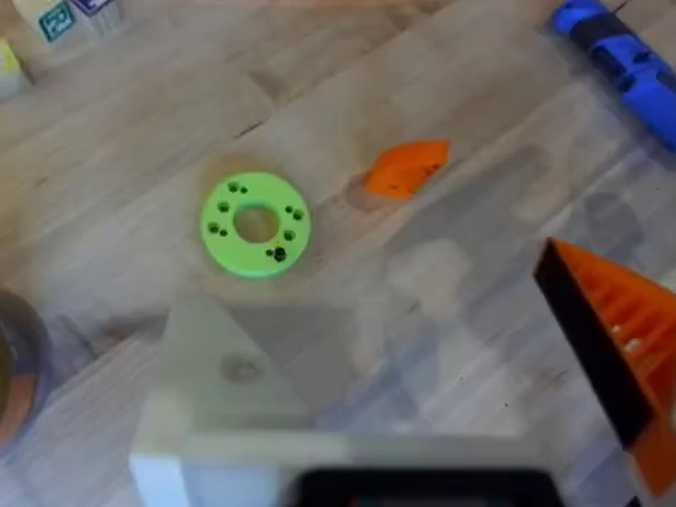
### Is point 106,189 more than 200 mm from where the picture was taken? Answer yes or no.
yes

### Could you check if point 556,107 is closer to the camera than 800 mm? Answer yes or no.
yes

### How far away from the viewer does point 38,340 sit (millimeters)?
369

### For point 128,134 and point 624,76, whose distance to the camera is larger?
point 624,76

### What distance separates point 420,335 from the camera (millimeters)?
434

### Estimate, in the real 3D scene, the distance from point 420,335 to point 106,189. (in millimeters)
287

